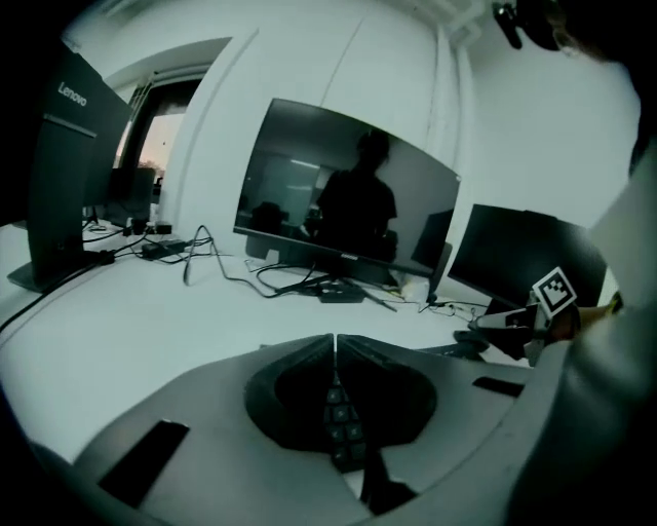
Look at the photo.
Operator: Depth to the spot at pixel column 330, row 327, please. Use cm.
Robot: 27.8 centimeters.
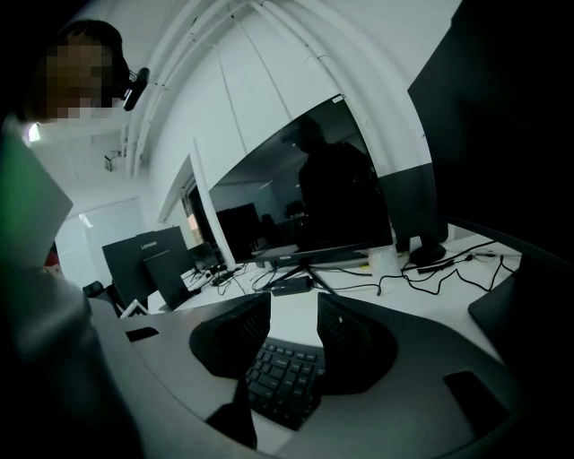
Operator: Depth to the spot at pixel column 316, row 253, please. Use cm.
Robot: 37.1 centimeters.
